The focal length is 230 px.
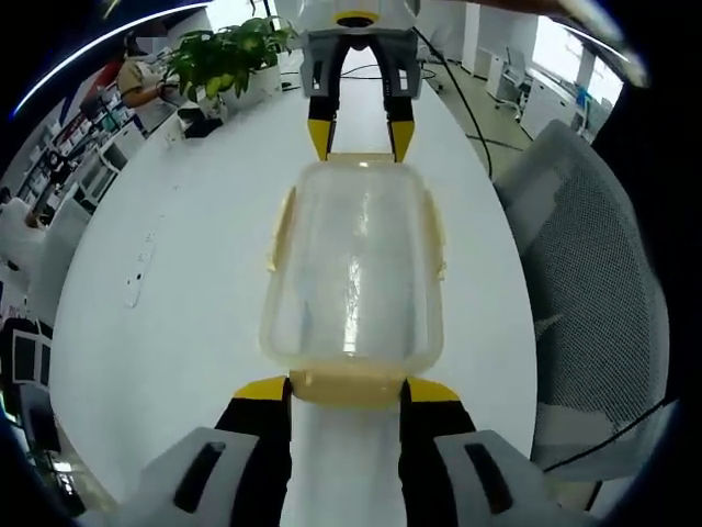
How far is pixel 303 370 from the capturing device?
11.2 centimetres

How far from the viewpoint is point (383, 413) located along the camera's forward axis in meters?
0.185

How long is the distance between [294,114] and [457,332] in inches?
21.30

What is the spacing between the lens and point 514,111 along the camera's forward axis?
6.886 ft

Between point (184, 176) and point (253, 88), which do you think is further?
point (253, 88)

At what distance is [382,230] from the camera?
17.7 centimetres

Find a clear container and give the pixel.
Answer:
[352,276]

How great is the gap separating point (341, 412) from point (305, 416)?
0.035 metres

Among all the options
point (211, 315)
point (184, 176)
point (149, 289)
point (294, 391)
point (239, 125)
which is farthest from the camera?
point (239, 125)

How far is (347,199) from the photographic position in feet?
0.619

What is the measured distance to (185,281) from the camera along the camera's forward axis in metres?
0.264

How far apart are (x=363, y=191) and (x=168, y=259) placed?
0.314m

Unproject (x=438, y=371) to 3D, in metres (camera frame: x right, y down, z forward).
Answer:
(0.087, 0.098, 0.199)

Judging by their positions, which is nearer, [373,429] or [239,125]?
[373,429]

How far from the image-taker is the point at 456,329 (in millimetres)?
216

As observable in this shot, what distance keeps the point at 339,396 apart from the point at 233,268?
22.0 cm

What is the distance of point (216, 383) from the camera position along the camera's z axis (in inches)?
8.01

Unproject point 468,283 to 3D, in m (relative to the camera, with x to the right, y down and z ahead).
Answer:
(0.136, 0.015, 0.237)
